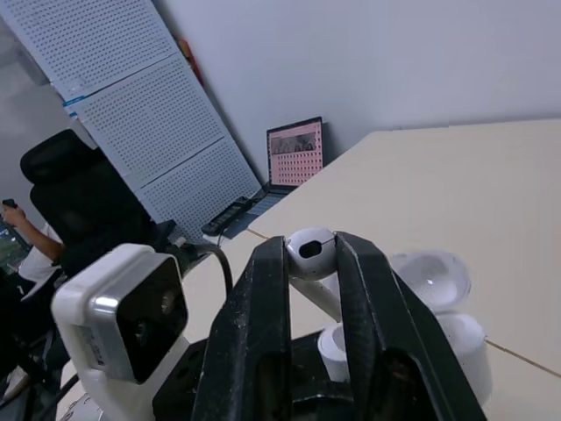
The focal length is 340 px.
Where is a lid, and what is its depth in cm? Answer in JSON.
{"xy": [435, 275], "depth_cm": 11.1}
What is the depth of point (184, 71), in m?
1.297
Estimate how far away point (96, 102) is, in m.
1.188
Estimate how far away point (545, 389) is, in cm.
22.4
